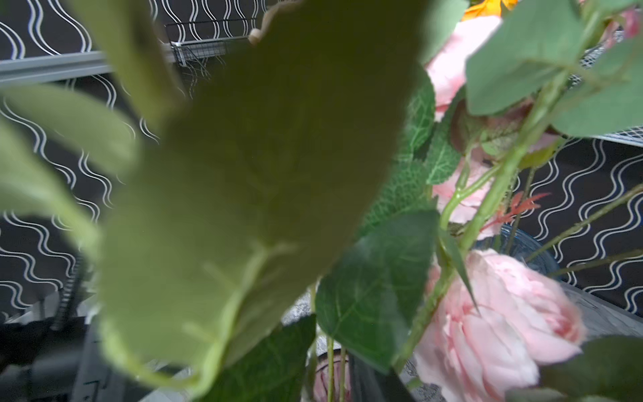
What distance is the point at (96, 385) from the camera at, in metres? Maybe 0.174 m.
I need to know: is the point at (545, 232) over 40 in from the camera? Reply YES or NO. NO
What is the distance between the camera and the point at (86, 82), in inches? Depth: 16.0 in.
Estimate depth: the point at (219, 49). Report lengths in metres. It's about 0.534 m away.
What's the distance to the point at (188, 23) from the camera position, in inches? Roughly 19.2 in from the viewpoint.
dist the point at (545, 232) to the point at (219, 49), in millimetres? About 825 mm, straight-line.
